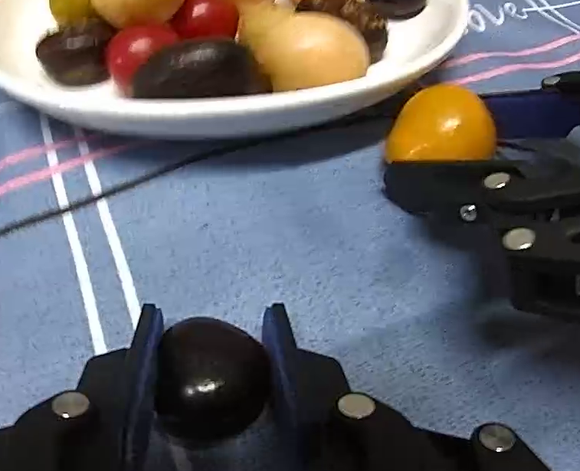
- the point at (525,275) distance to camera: 94 mm
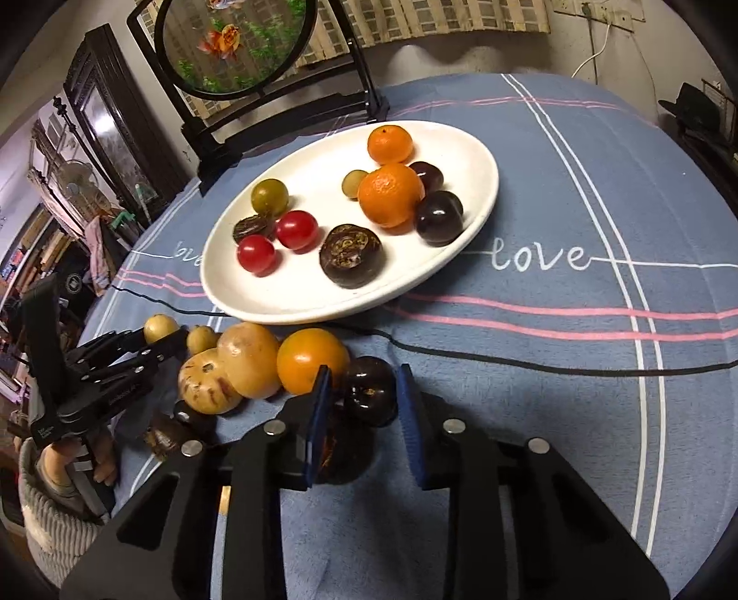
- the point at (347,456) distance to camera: 123 mm
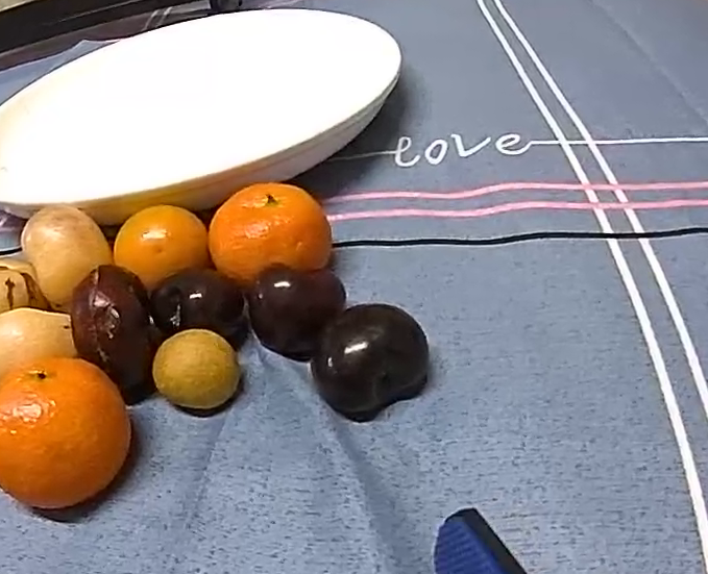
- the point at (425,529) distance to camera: 154 mm
